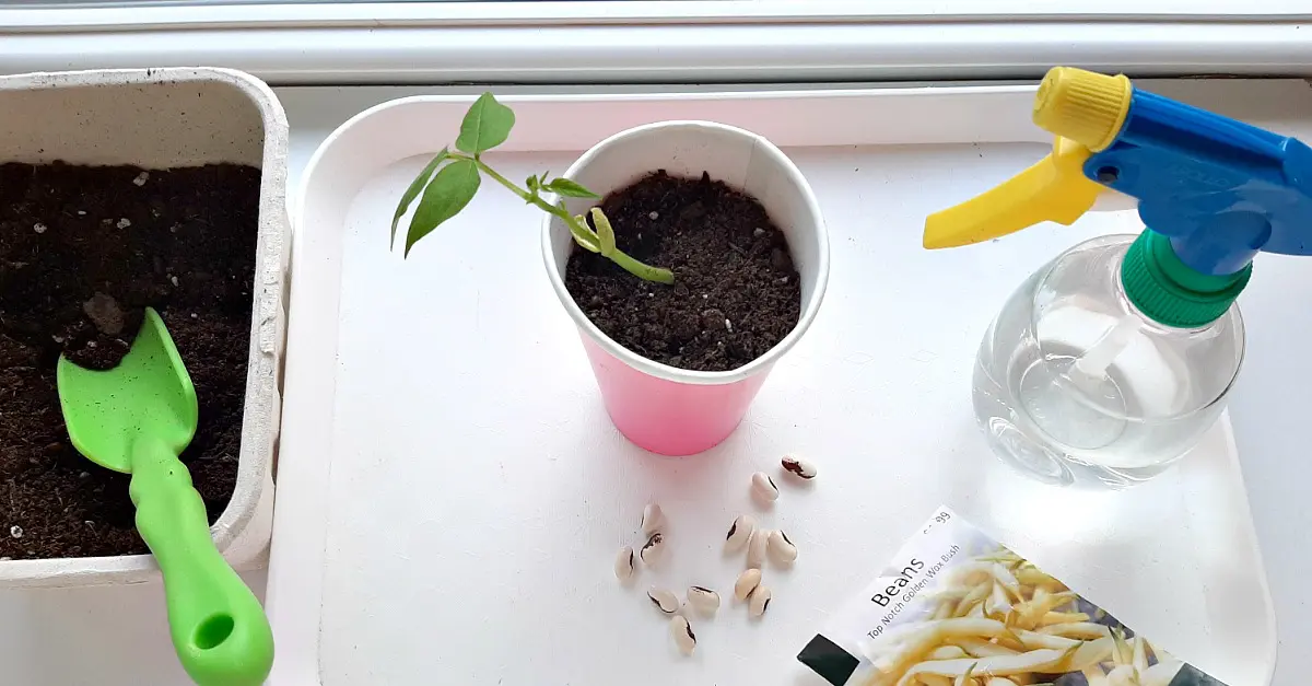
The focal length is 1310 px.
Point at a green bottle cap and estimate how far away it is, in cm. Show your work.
Position in the image: (1175, 286)
Edges: (1121, 263), (1229, 305)
Size in pixels = √((1229 − 1121)² + (305 − 263)²) = 116 px
Real size ≈ 3.1 cm
Distance from the camera = focal length × real size / size in pixels = 1310 × 3.1 / 116 = 35.0 cm
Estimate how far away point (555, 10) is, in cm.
51.4
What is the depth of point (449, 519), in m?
0.433
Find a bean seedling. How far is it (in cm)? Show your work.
Position in the image: (470, 170)
Edges: (431, 162), (671, 275)
Size in pixels = √((671 − 431)² + (275 − 162)²) = 265 px
Real size ≈ 7.2 cm
Distance from the camera = focal length × real size / size in pixels = 1310 × 7.2 / 265 = 35.6 cm
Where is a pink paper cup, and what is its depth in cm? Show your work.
Position in the image: (665, 386)
Edges: (663, 452), (713, 124)
Size in pixels = √((713 − 663)² + (452 − 124)²) = 332 px
Real size ≈ 10.3 cm
Distance from the camera = focal length × real size / size in pixels = 1310 × 10.3 / 332 = 40.6 cm
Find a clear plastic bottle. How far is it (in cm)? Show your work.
Position in the image: (1097, 374)
Edges: (976, 370), (1233, 380)
Size in pixels = √((1233 − 976)² + (380 − 370)²) = 257 px
Real size ≈ 8.5 cm
Distance from the camera = focal length × real size / size in pixels = 1310 × 8.5 / 257 = 43.3 cm
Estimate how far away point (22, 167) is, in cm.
44.5
